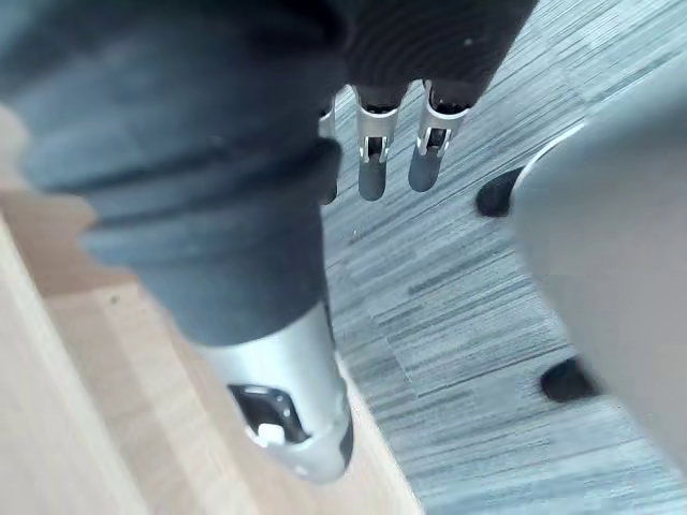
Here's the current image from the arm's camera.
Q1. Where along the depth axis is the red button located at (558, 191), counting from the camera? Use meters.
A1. I don't see any red button in this image.

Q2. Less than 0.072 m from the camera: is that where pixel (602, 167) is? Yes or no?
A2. no

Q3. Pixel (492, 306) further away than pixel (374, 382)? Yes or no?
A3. no

